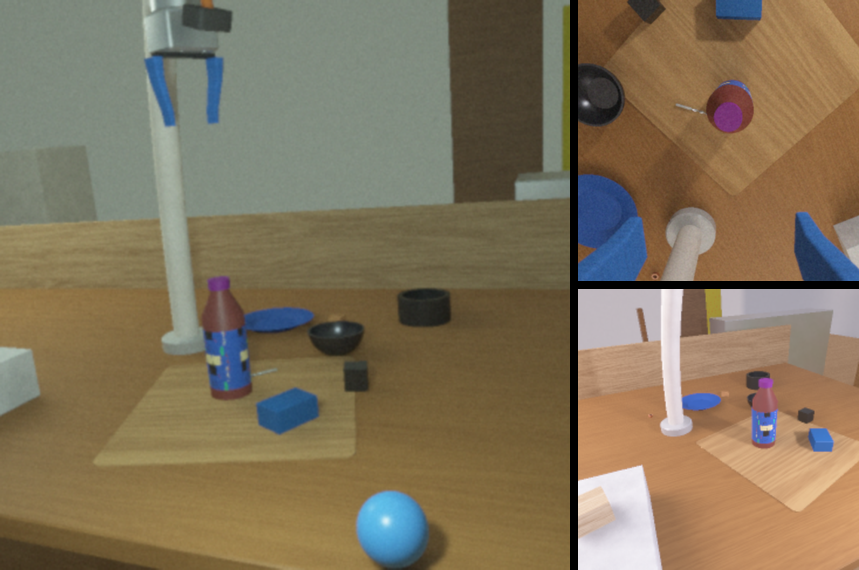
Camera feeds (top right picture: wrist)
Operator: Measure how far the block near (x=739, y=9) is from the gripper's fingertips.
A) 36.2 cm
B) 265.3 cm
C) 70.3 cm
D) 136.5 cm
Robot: A) 36.2 cm
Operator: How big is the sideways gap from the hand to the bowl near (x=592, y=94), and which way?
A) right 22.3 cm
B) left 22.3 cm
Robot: B) left 22.3 cm
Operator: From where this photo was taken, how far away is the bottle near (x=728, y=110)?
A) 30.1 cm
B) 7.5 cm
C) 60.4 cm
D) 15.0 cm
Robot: A) 30.1 cm
